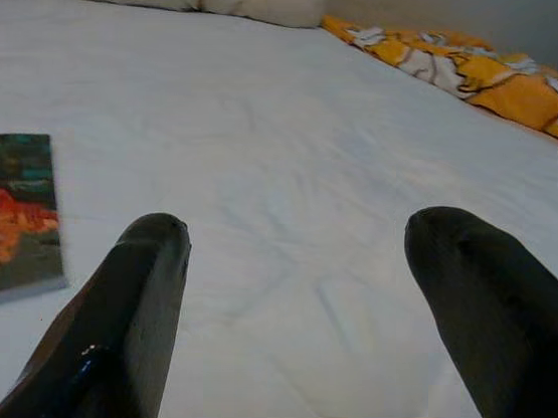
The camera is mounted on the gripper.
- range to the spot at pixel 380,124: 629 mm
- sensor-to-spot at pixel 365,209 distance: 416 mm
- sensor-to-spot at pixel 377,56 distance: 992 mm
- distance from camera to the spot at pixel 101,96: 533 mm
